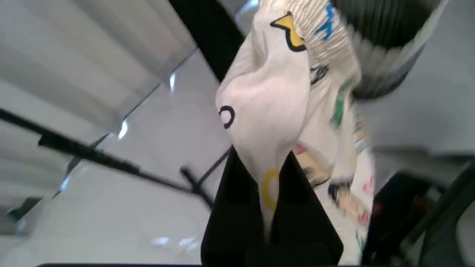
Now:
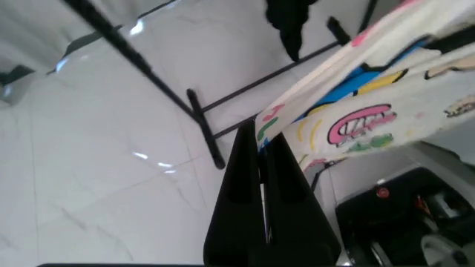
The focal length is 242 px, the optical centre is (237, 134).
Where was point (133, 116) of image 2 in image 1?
[139, 209]
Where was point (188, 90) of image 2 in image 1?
[182, 168]
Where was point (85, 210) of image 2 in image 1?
out of view
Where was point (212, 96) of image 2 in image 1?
[204, 165]
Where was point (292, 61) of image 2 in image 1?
hidden
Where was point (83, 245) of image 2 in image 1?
out of view
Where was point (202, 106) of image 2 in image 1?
[198, 178]
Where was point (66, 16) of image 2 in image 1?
hidden
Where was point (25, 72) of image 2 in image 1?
[34, 201]
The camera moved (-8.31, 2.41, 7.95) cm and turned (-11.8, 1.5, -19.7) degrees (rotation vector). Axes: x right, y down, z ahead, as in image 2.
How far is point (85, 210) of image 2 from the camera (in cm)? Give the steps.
In image 1: out of view, so can't triangulate
Estimated depth ~ 108.6 cm
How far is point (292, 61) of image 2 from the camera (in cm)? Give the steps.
In image 1: hidden, so can't triangulate
Estimated depth ~ 110.6 cm
